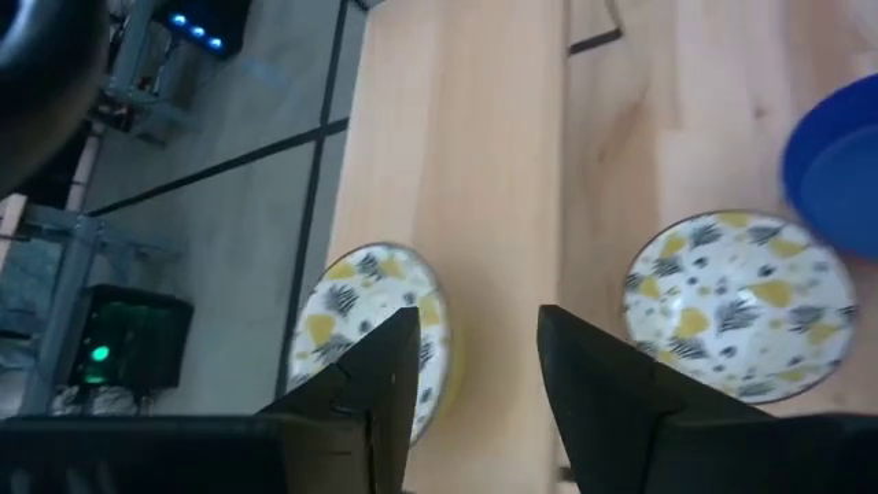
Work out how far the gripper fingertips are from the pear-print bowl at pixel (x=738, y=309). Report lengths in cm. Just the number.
28.3
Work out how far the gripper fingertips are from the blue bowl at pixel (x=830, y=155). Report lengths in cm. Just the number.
33.6
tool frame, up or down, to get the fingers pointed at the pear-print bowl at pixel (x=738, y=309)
down
